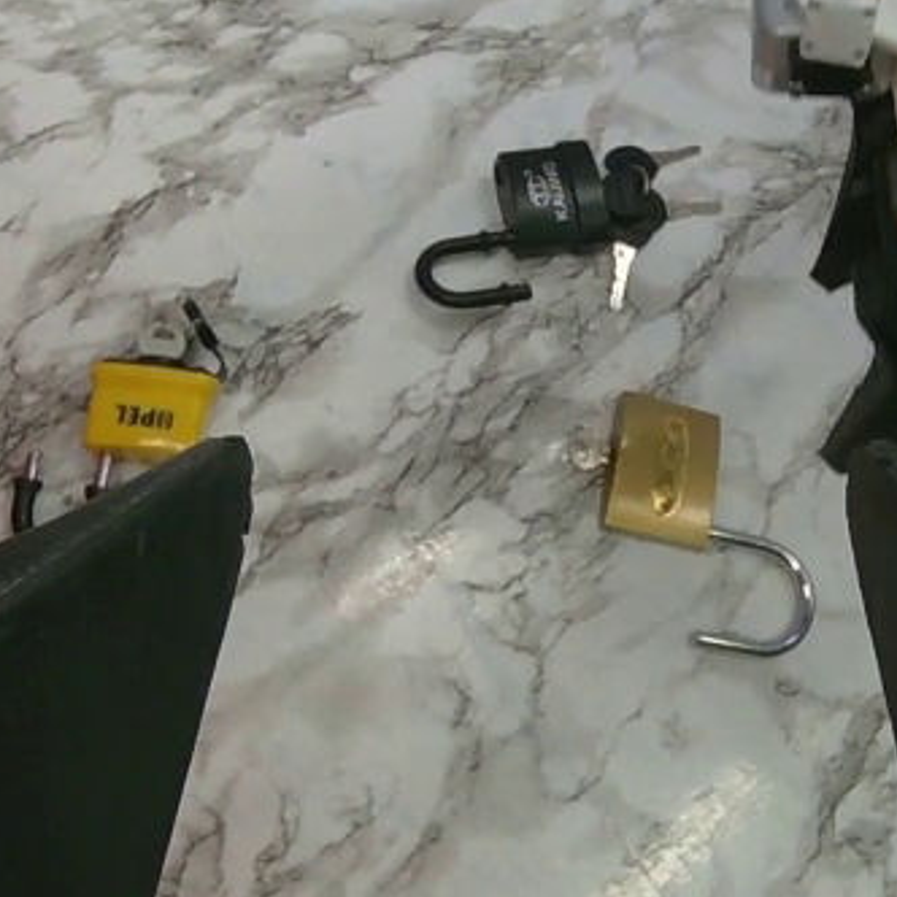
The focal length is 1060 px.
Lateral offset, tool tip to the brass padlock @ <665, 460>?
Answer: 4.1cm to the right
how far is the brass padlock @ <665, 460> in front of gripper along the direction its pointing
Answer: ~18.9cm
